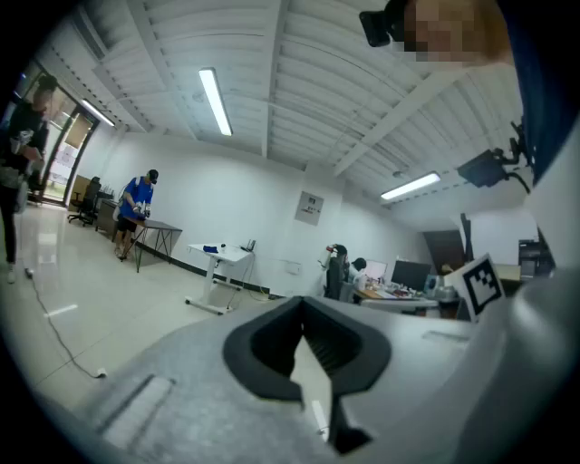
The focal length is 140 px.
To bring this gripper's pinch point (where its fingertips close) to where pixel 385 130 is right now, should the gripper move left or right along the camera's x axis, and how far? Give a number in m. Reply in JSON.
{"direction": "right", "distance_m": 1.063}

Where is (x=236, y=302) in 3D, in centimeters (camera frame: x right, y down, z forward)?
(-87.4, 107.6, 176.9)

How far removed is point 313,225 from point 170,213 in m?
2.808

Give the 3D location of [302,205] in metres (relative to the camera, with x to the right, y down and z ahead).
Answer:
(0.123, -0.442, 2.474)

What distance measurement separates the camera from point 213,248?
1.342m

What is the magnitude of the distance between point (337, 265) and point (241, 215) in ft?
6.277

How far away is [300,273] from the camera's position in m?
2.383

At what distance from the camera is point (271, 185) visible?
8.511 ft

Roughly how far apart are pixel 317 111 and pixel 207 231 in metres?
2.645

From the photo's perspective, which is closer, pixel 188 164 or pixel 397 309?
pixel 397 309

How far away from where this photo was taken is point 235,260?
4.433 ft

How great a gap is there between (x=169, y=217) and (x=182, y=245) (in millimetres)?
612

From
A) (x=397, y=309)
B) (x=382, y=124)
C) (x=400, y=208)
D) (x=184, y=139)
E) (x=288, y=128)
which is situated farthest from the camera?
(x=400, y=208)

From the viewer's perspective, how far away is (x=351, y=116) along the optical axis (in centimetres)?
138.5

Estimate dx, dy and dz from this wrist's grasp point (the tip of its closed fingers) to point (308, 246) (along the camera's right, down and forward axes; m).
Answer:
(0.229, 0.269, 2.338)

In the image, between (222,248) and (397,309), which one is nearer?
(397,309)

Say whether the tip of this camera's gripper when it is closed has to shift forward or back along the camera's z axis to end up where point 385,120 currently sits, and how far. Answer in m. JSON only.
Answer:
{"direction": "forward", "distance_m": 1.072}

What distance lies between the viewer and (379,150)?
176.9 cm

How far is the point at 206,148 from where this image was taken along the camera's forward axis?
7.647 ft

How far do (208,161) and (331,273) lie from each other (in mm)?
2989

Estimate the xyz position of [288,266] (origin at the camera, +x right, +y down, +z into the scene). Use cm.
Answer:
(-12.1, 66.4, 233.9)

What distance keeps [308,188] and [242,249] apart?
5.397 ft

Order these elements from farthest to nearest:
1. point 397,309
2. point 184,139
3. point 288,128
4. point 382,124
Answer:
point 184,139, point 288,128, point 382,124, point 397,309

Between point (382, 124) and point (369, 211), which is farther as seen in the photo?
point (369, 211)

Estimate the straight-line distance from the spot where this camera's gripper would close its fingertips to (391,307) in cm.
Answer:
12.3

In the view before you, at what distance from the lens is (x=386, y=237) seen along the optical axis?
3.112 metres

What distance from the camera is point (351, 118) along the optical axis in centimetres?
140.9
